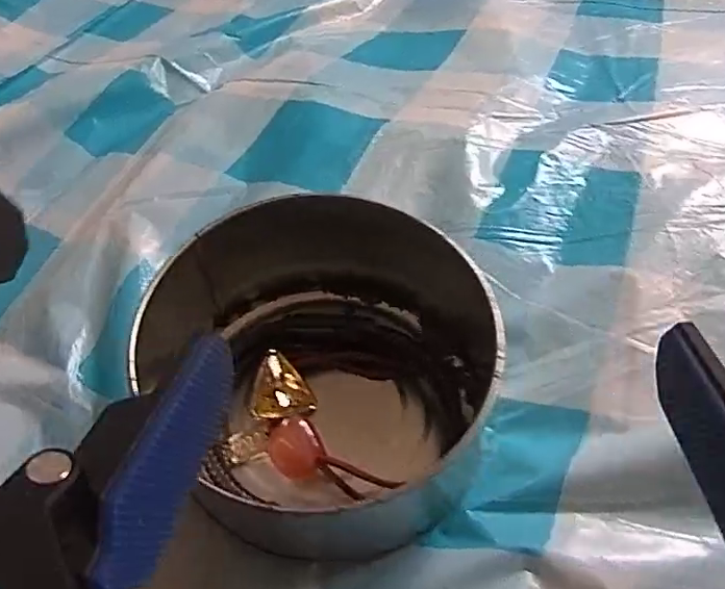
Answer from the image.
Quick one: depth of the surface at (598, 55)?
Roughly 31.1 centimeters

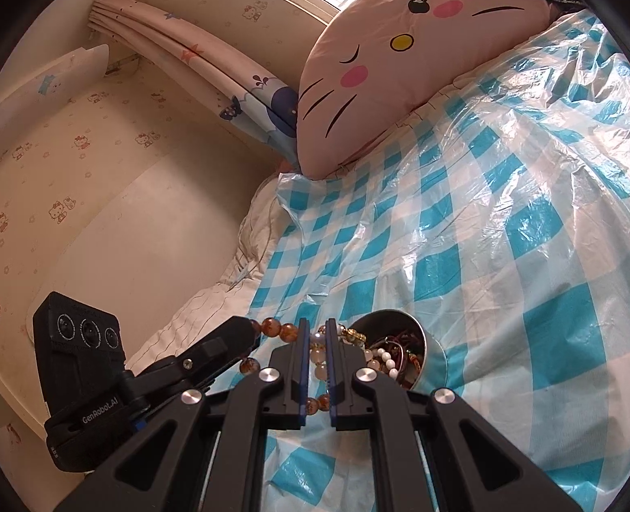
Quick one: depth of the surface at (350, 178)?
Roughly 75.1 centimeters

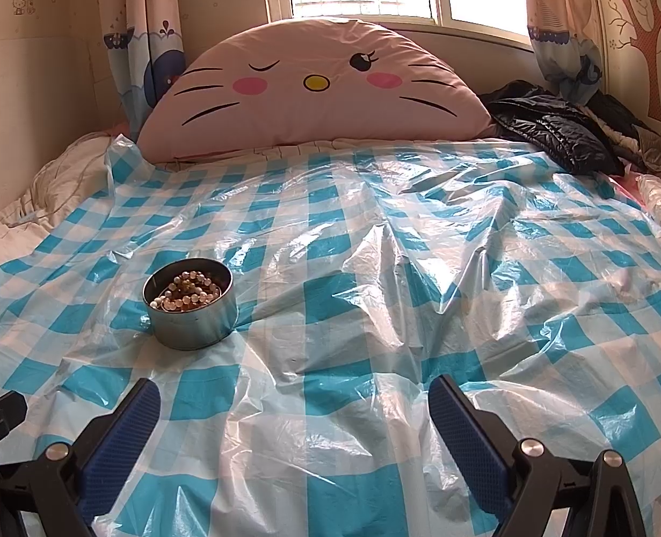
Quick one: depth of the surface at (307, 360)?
Roughly 27.6 centimeters

